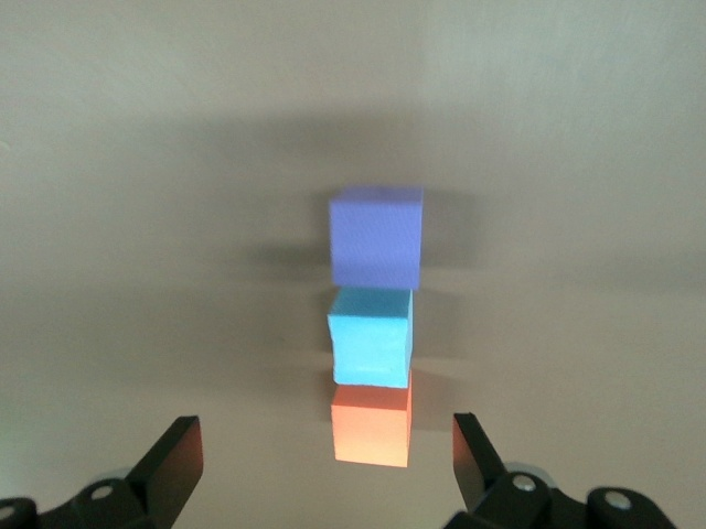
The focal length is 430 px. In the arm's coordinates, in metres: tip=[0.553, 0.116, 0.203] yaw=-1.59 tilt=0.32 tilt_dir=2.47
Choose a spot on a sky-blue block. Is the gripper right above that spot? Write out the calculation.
Sky-blue block: pixel (368, 319)
Going straight down, the gripper lands at: (377, 283)
Gap right in the picture ≈ -0.005 m
Gap up in the picture ≈ -0.027 m
Picture right, in the arm's axes = (cos(yaw), sin(yaw)) = (cos(-1.59), sin(-1.59)) = (-0.019, -1.000)
Picture up, in the arm's axes = (-sin(yaw), cos(yaw)) = (1.000, -0.019)
Move = gap right × picture right + gap up × picture up = -0.005 × (-0.019, -1.000) + (-0.027) × (1.000, -0.019) = (-0.027, 0.006) m
New position = tip + move = (0.553, 0.116) + (-0.027, 0.006) = (0.526, 0.122) m
Distance to move = √((-0.027)² + 0.006²) = 0.028 m
Lined up (within 0.02 m)? 0.028 ≥ 0.02, so no
